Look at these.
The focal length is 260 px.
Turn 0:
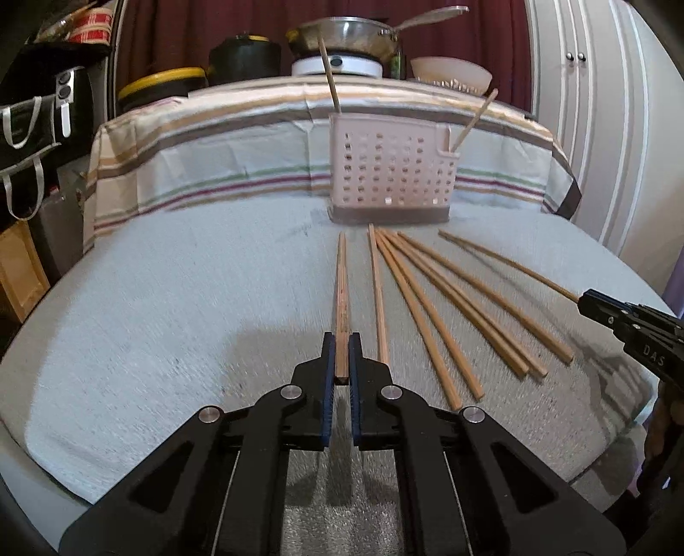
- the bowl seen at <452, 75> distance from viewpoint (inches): 18.7
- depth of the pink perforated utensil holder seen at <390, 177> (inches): 12.9
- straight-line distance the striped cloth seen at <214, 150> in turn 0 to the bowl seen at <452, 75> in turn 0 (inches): 23.4
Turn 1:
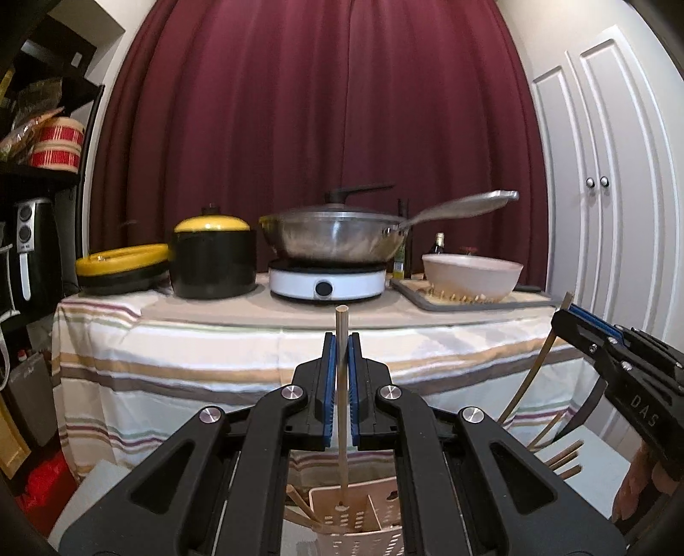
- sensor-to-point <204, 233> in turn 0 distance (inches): 12.7
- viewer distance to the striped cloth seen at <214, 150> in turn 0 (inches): 18.3
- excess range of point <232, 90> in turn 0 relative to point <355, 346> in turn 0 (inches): 13.5
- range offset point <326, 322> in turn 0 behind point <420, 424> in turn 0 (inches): 5.2
